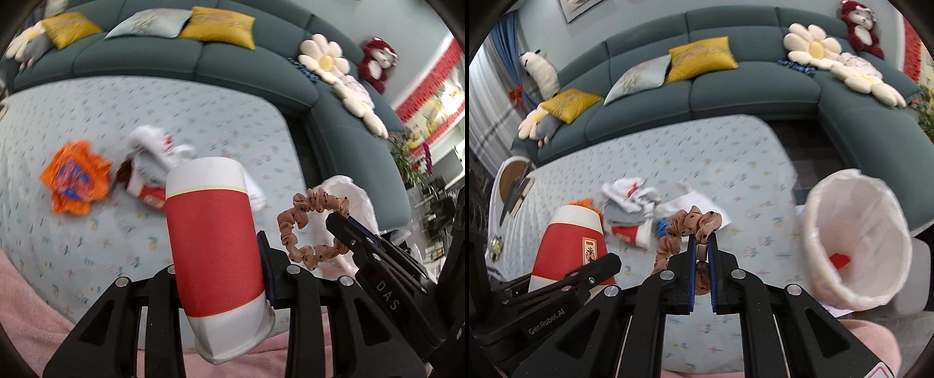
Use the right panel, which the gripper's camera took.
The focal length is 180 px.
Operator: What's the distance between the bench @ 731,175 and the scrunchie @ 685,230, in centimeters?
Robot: 24.7 cm
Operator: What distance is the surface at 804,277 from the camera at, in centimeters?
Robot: 21.3 cm
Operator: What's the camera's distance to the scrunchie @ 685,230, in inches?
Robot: 5.0 in
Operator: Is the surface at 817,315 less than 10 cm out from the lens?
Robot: yep
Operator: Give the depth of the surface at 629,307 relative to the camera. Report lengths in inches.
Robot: 2.5 in
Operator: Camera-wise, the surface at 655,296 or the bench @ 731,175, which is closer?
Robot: the surface at 655,296
